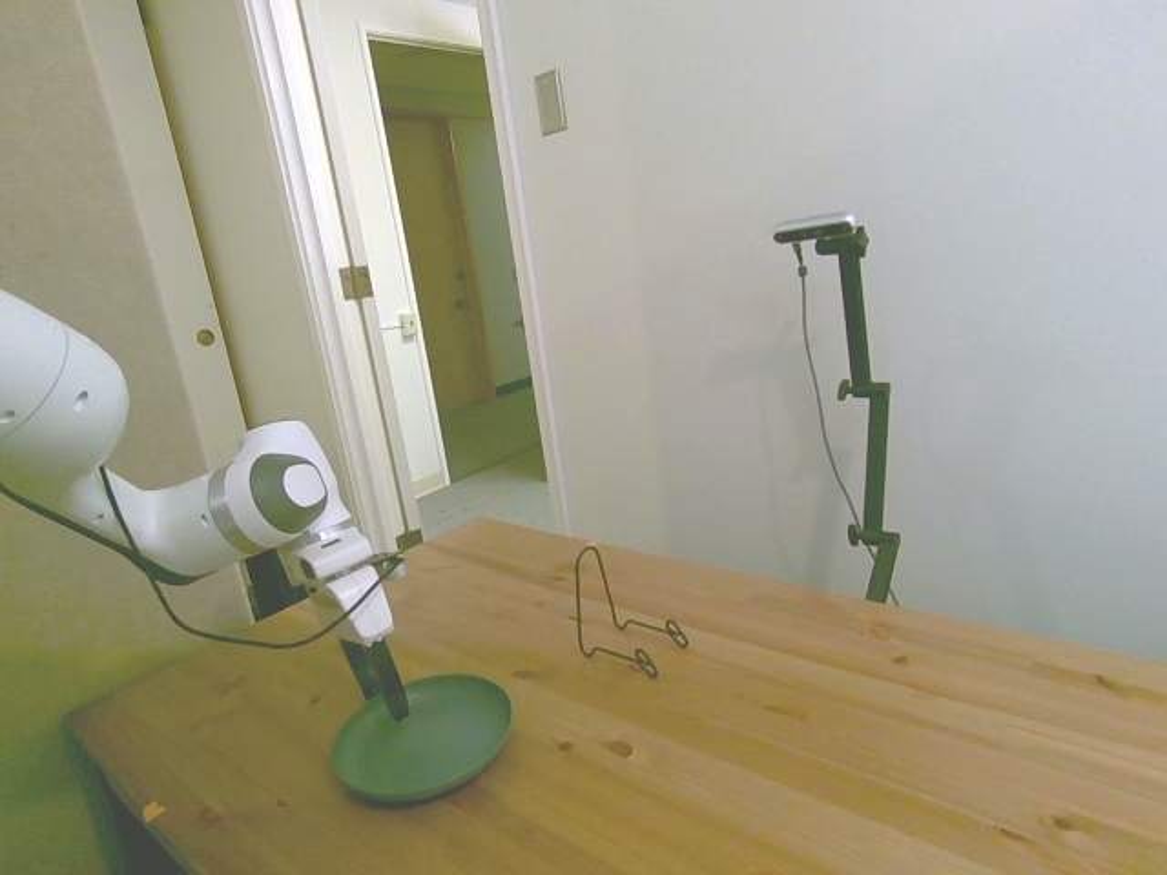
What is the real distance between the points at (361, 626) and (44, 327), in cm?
38.7
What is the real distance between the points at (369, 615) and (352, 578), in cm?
4.1
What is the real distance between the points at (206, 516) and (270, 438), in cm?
11.0
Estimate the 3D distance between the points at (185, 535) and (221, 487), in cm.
5.8
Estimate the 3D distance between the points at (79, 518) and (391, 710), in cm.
35.8
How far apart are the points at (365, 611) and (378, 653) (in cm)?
6.6
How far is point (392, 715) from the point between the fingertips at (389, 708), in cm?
4.9
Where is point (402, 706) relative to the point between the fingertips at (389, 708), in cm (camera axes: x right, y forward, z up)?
2.5, -3.9, 1.7
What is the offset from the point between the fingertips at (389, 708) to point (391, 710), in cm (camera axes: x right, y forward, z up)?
1.4, -4.6, 1.5
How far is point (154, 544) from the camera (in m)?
0.687
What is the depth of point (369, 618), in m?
0.737
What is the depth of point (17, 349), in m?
0.465
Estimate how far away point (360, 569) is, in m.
0.754
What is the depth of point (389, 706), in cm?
78.1
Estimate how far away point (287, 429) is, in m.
0.783
